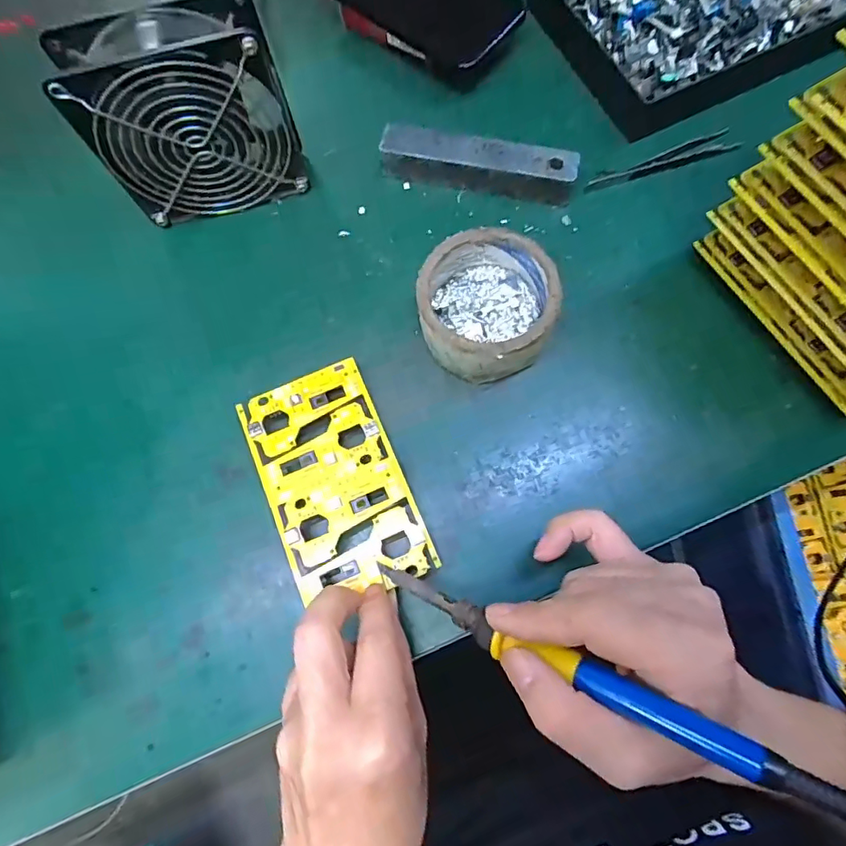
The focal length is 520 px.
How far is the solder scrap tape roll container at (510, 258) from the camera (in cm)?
33.2
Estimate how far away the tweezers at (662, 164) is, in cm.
37.7
